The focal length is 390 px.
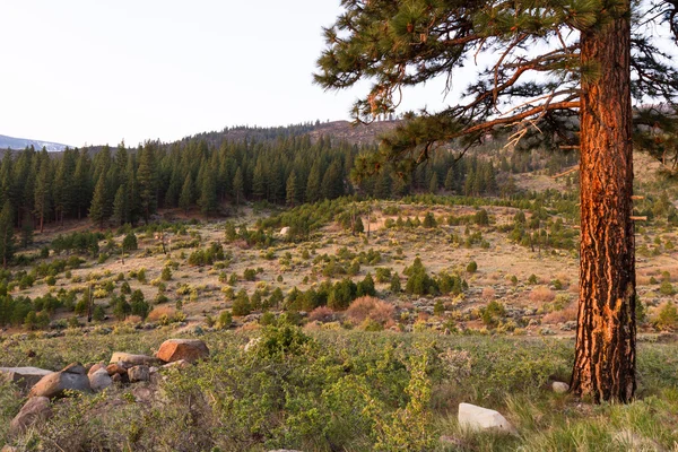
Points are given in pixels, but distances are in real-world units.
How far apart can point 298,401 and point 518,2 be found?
3.47 m

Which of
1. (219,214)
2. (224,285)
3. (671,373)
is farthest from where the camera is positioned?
(219,214)

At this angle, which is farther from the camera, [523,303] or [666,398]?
[523,303]

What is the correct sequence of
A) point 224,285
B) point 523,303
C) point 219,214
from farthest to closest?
point 219,214, point 224,285, point 523,303

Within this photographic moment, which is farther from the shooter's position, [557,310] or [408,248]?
[408,248]

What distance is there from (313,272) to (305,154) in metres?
55.7

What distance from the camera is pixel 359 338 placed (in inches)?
322

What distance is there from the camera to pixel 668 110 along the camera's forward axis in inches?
202

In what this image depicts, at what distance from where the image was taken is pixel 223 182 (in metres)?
60.1

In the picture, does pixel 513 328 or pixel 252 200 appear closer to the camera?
pixel 513 328

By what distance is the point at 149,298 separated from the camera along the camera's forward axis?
66.9 ft

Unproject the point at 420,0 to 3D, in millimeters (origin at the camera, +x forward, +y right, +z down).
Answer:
(3250, 689, -1895)

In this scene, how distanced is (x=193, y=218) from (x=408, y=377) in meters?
52.5

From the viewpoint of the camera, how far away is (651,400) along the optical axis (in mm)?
3369

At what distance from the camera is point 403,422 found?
244cm

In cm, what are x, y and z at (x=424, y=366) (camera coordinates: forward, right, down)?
(280, 62, 102)

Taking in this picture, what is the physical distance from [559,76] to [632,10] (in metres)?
0.93

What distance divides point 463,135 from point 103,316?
1846cm

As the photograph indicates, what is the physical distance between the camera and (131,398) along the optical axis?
2.97 m

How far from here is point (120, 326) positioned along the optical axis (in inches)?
626

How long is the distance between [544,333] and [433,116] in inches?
434

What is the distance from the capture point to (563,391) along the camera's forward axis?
13.5 feet

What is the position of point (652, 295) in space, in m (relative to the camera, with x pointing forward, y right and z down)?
(18.03, 14.62, 3.24)
